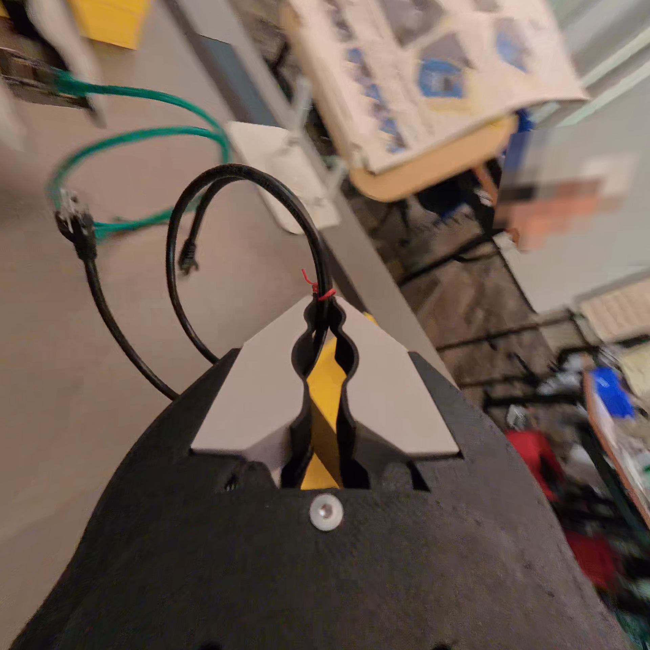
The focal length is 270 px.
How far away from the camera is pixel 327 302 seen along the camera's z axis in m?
0.13

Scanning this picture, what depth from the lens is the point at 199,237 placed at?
15.03 inches

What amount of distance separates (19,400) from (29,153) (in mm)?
259

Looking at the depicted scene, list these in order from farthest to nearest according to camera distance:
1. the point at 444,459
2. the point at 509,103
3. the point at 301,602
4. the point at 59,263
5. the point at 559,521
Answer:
1. the point at 559,521
2. the point at 509,103
3. the point at 59,263
4. the point at 444,459
5. the point at 301,602

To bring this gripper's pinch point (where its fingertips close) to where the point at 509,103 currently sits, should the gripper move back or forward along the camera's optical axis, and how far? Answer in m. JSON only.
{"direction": "forward", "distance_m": 0.225}

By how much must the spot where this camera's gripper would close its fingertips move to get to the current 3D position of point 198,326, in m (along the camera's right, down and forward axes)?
(-0.160, 0.017, 0.192)

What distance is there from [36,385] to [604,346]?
3.35 m

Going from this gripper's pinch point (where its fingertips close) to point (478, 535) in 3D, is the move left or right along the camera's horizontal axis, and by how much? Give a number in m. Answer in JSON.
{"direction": "right", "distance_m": 0.026}

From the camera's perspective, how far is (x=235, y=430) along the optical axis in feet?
0.22

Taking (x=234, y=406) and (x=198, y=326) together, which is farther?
(x=198, y=326)

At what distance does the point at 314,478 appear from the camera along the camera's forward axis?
376 mm

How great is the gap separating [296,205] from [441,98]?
0.42 m

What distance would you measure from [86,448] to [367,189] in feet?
1.43

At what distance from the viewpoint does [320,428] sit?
34.6cm

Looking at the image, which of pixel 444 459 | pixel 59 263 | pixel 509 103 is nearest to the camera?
pixel 444 459

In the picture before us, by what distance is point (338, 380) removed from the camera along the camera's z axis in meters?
0.46

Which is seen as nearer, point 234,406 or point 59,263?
point 234,406

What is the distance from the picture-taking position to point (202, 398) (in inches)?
3.00

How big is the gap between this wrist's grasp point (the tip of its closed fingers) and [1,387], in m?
0.29

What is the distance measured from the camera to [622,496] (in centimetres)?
171.7

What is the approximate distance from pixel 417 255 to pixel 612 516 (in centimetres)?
264.0

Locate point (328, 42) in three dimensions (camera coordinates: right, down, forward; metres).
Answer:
(0.005, -0.402, 0.387)

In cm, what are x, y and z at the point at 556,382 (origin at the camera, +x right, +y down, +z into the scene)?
(203.3, 50.5, 240.0)

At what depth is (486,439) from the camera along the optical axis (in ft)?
0.22

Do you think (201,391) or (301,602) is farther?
(201,391)

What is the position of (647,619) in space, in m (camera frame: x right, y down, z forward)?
(2.825, 2.573, 2.387)

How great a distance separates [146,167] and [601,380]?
271.1cm
